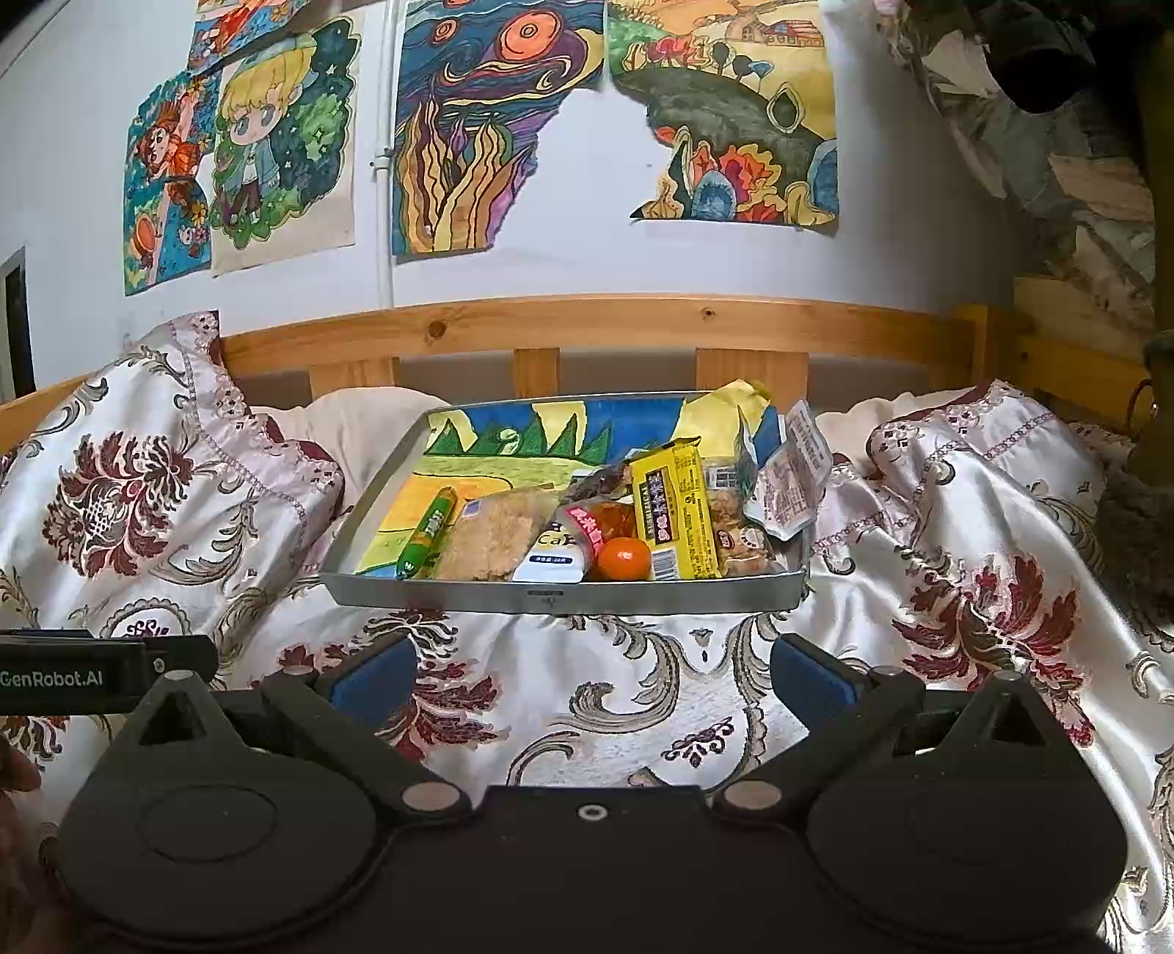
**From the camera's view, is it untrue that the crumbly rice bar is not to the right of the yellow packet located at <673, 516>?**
No.

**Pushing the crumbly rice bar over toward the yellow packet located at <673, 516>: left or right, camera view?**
Right.

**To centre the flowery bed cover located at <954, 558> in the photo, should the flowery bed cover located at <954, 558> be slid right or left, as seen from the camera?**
Left.

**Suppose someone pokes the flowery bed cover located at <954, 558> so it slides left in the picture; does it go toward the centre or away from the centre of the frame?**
Toward the centre.

